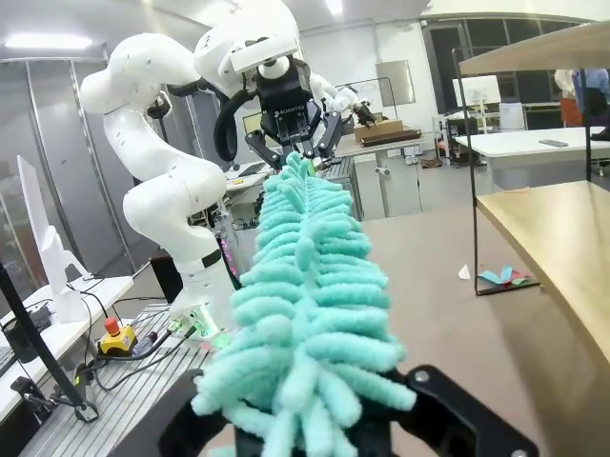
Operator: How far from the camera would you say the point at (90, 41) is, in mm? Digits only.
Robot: 2763
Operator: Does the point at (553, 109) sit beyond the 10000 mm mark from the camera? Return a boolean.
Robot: false
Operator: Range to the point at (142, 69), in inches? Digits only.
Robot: 23.5
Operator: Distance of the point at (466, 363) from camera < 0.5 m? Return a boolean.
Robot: true
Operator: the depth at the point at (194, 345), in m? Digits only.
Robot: 0.758
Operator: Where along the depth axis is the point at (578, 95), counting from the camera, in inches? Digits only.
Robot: 129.7
